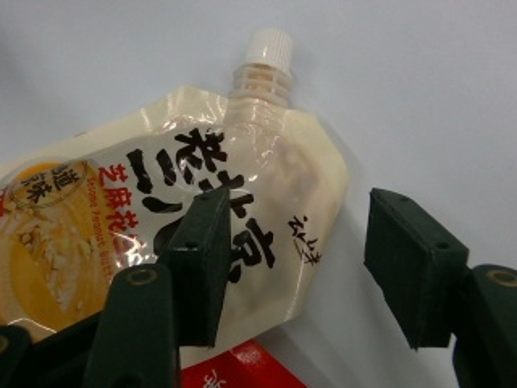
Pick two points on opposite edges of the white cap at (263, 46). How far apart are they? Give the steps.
Actual span ≈ 1.6 cm
Edge pixels: (249, 42), (291, 54)
Apparent span = √((291 - 249)² + (54 - 42)²) = 44 px
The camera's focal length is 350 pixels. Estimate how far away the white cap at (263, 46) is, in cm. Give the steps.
Depth = focal length · actual span / apparent span = 350 · 1.6 / 44 = 12.7 cm
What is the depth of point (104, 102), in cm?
14.0
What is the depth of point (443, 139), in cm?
13.1
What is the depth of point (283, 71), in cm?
12.4
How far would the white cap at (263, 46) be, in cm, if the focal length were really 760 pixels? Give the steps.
Depth = focal length · actual span / apparent span = 760 · 1.6 / 44 = 27.6 cm
